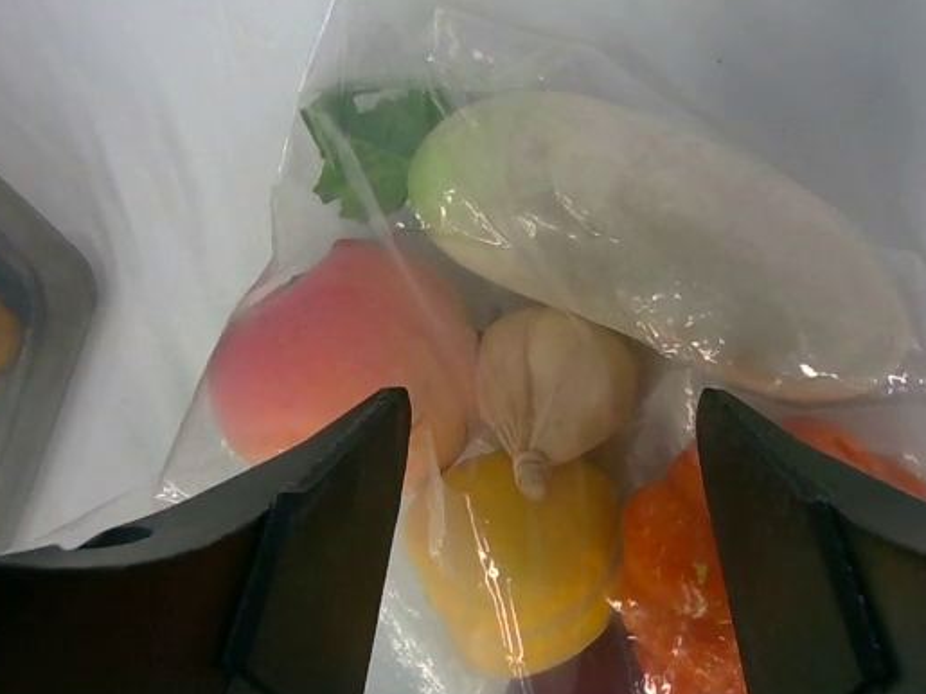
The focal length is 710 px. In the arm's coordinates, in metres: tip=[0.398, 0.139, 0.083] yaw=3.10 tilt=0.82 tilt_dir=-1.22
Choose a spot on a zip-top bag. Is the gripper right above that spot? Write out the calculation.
Zip-top bag: pixel (382, 29)
Where the gripper would land: (600, 377)
Offset right in the image ≈ -0.086 m
Offset up in the image ≈ 0.101 m
Image right, in the arm's axes = (cos(yaw), sin(yaw)) = (cos(3.10), sin(3.10)) = (-0.999, 0.042)
Image up, in the arm's axes = (-sin(yaw), cos(yaw)) = (-0.042, -0.999)
Move = offset right × image right + offset up × image up = -0.086 × (-0.999, 0.042) + 0.101 × (-0.042, -0.999) = (0.082, -0.105) m
Target = tip + move = (0.398, 0.139) + (0.082, -0.105) = (0.480, 0.034) m
Distance to move = √(0.082² + (-0.105)²) = 0.133 m
Lined up (within 0.02 m)? 0.133 ≥ 0.02, so no
